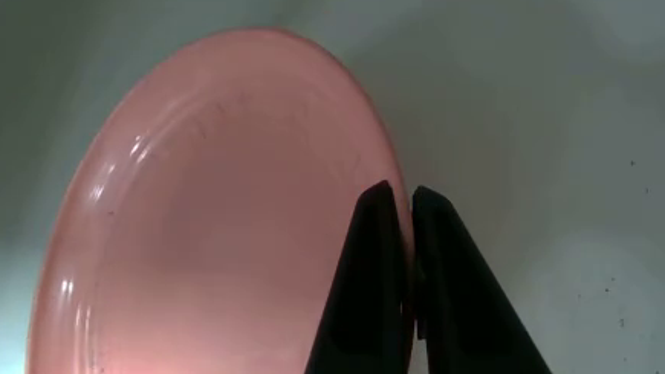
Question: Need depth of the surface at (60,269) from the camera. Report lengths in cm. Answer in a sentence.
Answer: The estimated depth of the surface at (60,269) from the camera is 18.6 cm.

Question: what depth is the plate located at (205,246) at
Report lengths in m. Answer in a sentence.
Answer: The depth of the plate located at (205,246) is 0.166 m.

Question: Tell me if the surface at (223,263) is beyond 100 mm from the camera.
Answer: yes

